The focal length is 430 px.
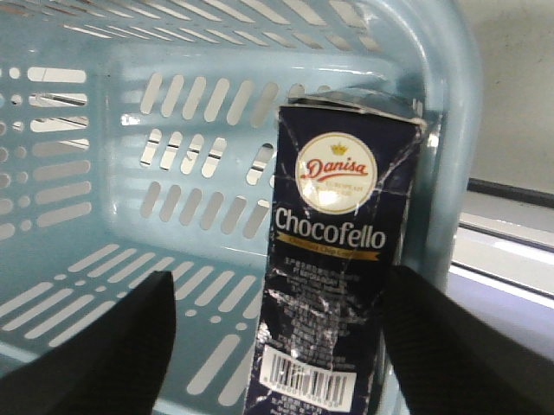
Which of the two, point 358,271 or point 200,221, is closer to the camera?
point 358,271

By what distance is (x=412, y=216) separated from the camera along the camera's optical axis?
122 mm

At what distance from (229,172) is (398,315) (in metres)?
0.213

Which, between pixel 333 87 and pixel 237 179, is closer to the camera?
pixel 333 87

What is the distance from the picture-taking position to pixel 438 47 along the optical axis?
11.2cm

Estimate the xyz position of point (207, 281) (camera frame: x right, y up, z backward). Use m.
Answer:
(-0.049, -0.059, -0.291)

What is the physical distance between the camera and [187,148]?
0.313 meters

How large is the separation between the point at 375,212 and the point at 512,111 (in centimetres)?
17.8

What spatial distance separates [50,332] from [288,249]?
180 millimetres

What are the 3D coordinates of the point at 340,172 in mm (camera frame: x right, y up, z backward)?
(16, 6, -114)

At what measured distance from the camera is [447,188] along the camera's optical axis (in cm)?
11.6

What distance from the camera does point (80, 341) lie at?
8.1 cm

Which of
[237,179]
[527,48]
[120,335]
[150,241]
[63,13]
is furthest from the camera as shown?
[150,241]

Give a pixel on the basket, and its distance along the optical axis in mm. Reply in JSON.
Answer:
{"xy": [217, 52], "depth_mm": 283}

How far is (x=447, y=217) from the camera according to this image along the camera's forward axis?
11.8cm

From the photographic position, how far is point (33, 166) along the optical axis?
0.932ft

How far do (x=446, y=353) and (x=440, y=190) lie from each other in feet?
0.160

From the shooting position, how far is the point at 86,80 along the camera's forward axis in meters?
0.307

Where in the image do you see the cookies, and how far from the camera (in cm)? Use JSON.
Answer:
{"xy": [329, 260], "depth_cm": 12.0}
